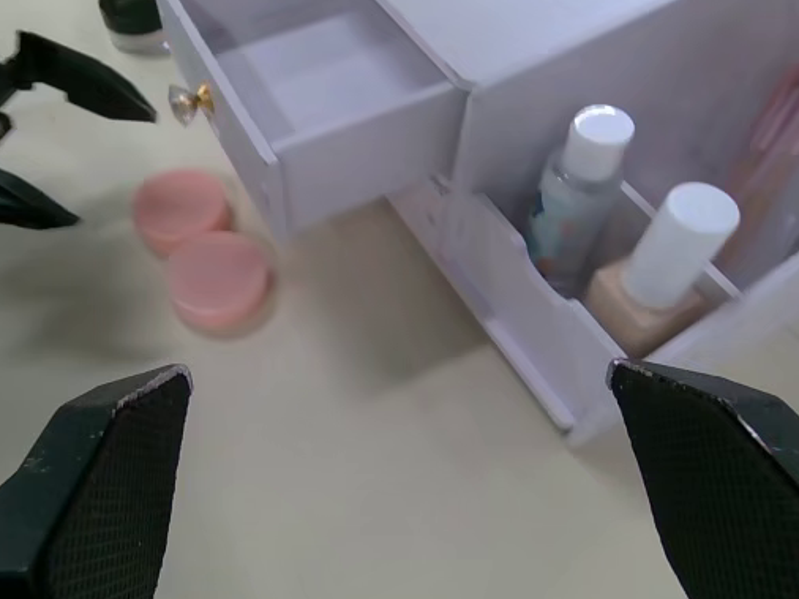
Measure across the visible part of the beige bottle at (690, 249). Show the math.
True size ≈ 6.9 cm
Edge pixels: (611, 335), (733, 203)
Size in the image = √((733 - 611)² + (335 - 203)²) = 180 px
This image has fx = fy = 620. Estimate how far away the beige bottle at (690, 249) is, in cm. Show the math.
Depth = focal length × true size / size in the image = 620 × 6.9 / 180 = 23.8 cm
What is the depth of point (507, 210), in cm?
30.4
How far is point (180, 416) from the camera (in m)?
0.100
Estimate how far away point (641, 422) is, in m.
0.095
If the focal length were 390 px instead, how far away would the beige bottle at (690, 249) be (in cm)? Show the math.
Depth = focal length × true size / size in the image = 390 × 6.9 / 180 = 14.9 cm
